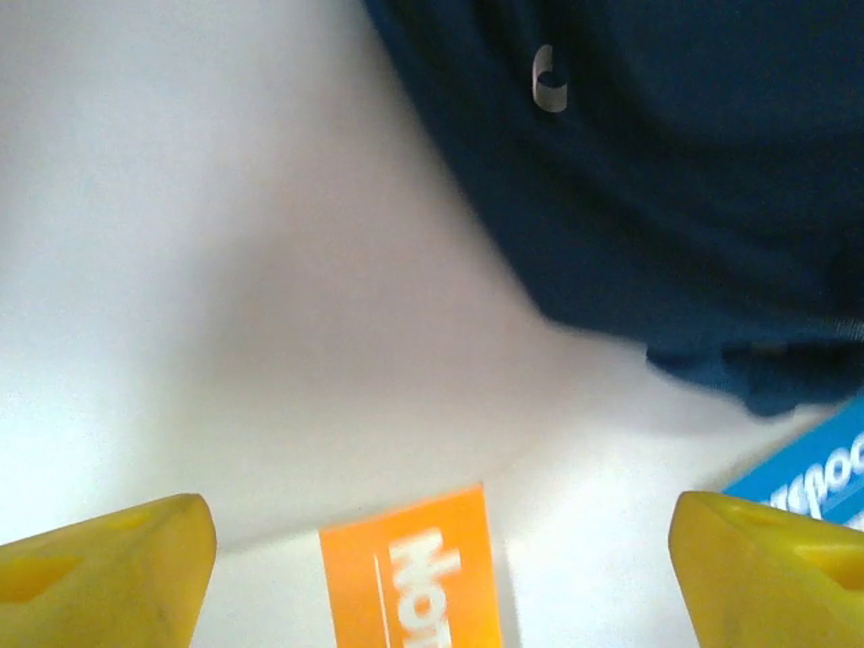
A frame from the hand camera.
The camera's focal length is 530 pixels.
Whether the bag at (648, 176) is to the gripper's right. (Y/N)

Y.

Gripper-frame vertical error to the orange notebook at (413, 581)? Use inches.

The orange notebook at (413, 581) is 3.8 inches down.

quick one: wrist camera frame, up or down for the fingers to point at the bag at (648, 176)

Up, in the image.

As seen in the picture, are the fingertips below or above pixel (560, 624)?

The fingertips appear above pixel (560, 624) in the picture.

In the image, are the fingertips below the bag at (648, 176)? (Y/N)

Y.

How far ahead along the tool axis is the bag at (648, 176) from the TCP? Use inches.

Looks like 3.8 inches.

